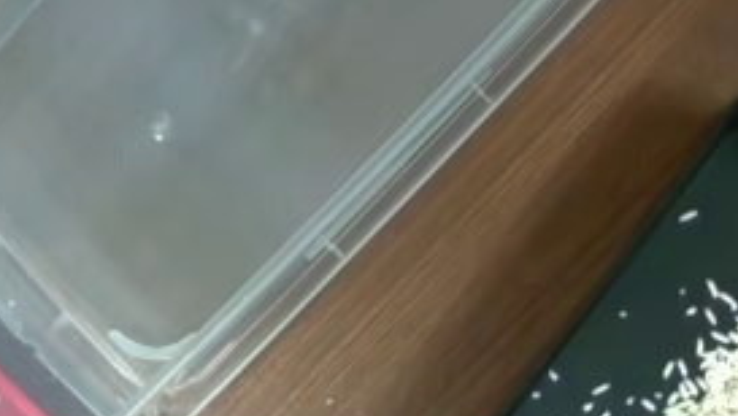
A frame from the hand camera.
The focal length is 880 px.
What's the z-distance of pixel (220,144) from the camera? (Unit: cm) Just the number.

36.1

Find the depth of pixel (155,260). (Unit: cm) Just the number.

36.5

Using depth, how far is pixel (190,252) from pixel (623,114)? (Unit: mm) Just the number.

181

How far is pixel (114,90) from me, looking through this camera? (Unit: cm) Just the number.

36.8

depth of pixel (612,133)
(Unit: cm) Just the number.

33.5

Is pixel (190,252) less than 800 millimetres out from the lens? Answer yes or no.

yes

